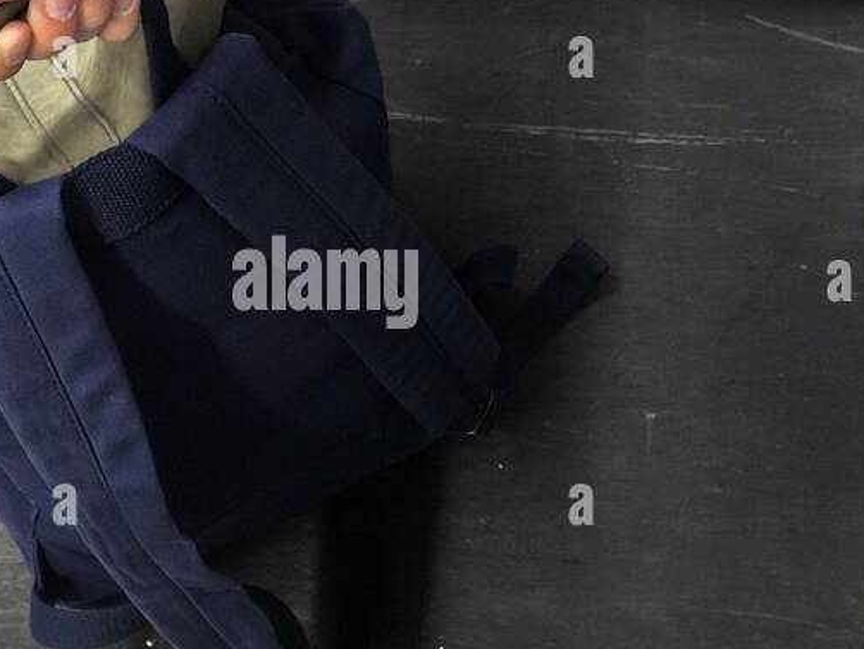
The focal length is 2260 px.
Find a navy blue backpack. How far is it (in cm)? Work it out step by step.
Pixel: (166, 331)
Edge pixels: (4, 519), (386, 116)
Size in the image = √((386 − 4)² + (519 − 116)²) = 555 px
Actual size ≈ 35.7 cm
Depth = focal length × actual size ÷ size in the image = 2260 × 35.7 ÷ 555 = 145.4 cm
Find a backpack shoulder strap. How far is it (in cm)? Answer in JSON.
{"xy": [98, 434], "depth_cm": 139.2}
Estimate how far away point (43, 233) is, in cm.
134.7
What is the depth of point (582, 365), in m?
1.64
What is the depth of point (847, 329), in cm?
163.5
